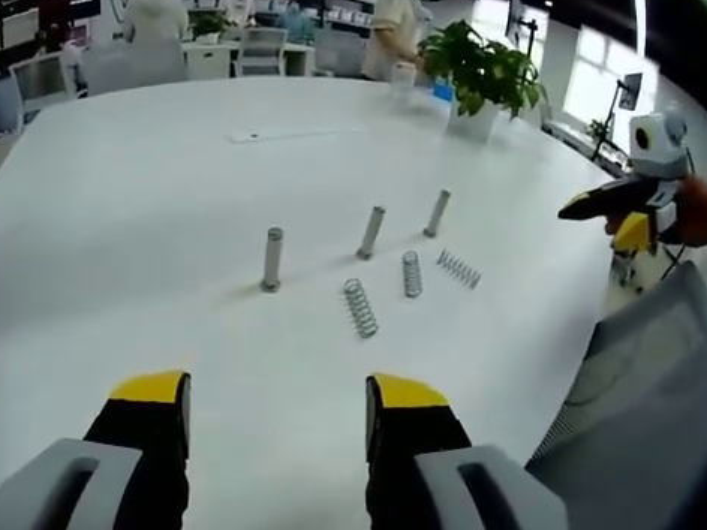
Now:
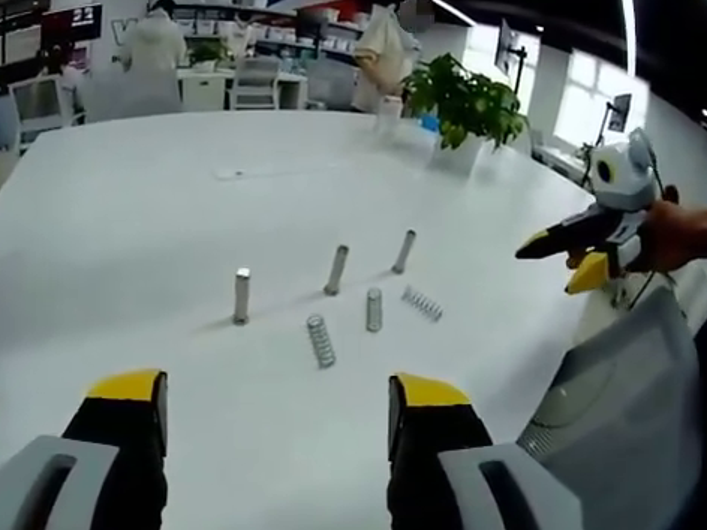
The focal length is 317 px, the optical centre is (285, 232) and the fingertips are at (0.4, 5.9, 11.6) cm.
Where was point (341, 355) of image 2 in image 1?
[380, 323]
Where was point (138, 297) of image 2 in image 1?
[155, 266]
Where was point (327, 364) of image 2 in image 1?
[368, 333]
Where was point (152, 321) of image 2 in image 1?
[172, 291]
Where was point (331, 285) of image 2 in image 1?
[365, 248]
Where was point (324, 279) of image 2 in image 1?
[357, 241]
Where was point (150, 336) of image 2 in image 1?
[170, 309]
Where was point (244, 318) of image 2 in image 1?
[275, 283]
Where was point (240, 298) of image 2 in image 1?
[270, 262]
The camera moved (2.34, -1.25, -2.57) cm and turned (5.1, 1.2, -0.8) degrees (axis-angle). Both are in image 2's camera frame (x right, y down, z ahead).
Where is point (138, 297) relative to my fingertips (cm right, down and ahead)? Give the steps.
In image 1: (155, 266)
Lens distortion: too large to triangulate
Estimated depth ≈ 29.8 cm
Right of the camera ≈ -15.2 cm
Down from the camera ≈ 6.7 cm
From the fingertips = (right, down, depth) − fingertips = (-15.2, 6.7, 29.8) − (0.4, 5.9, 11.6) = (-15.6, 0.8, 18.2) cm
Would closing now pinch that exact spot? no
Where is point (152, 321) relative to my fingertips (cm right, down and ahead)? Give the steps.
In image 1: (172, 291)
Lens distortion: too large to triangulate
Estimated depth ≈ 27.5 cm
Right of the camera ≈ -12.7 cm
Down from the camera ≈ 8.5 cm
From the fingertips = (right, down, depth) − fingertips = (-12.7, 8.5, 27.5) − (0.4, 5.9, 11.6) = (-13.1, 2.6, 15.9) cm
Would closing now pinch that exact spot? no
